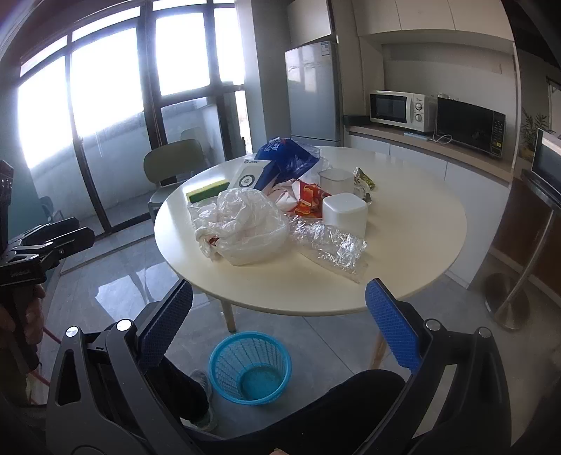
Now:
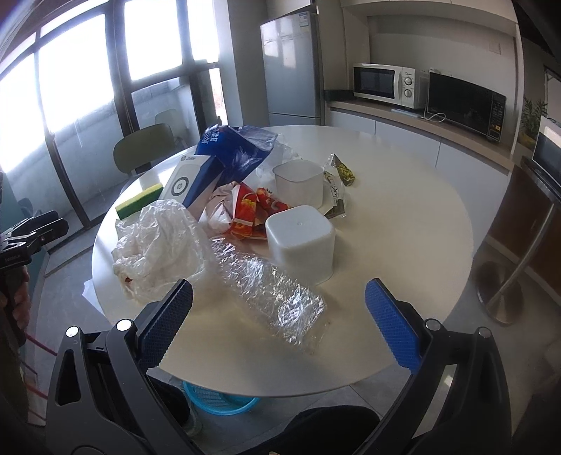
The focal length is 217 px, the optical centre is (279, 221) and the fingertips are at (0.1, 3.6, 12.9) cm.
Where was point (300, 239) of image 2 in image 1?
[348, 207]
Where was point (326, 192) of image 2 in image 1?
[356, 191]
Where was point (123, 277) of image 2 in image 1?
[207, 238]
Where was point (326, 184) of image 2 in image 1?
[356, 186]
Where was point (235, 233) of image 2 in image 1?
[297, 211]
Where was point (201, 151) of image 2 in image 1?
[262, 157]
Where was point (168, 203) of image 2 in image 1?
[244, 189]
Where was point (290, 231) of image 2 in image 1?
[341, 204]
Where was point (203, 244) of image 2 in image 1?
[280, 213]
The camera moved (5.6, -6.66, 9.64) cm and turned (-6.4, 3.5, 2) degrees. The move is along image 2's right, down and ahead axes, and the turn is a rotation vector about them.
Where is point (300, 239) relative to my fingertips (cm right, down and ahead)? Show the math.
Same point in image 1: (348, 207)
Lens distortion: small
Corrected for the turn = (348, 207) rotated by (6.4, -3.5, -2) degrees = (334, 181)
Parallax in y = 181 − 239 = -58 px
Pixels from centre = 181 − 221 = -40 px
Depth = (focal length × move down − pixels from centre × move ahead) ÷ parallax = (217 × (-6.66) − (-40) × 9.64) ÷ (-58) = (-1445.22 − (-385.6)) ÷ (-58) = -1059.62 ÷ (-58) = 18.3 cm
Right of the camera = (x − centre x) × depth ÷ focal length = (300 − 279) × 18.3 ÷ 217 = 1.8 cm
Down from the camera = (y − centre y) × depth ÷ focal length = (239 − 221) × 18.3 ÷ 217 = 1.5 cm
Offset = (right, down, depth) − fingertips = (1.8, 1.5, 18.3) − (0.1, 3.6, 12.9) = (1.7, -2.1, 5.4) cm
Between the fingers? no
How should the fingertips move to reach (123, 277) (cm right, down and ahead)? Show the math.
Same point in image 1: (207, 238)
Lens distortion: too large to triangulate
Estimated depth ≈ 19.2 cm
Right of the camera ≈ -17.6 cm
Down from the camera ≈ 6.3 cm
Offset = (right, down, depth) − fingertips = (-17.6, 6.3, 19.2) − (0.1, 3.6, 12.9) = (-17.7, 2.7, 6.3) cm
Between the fingers? no
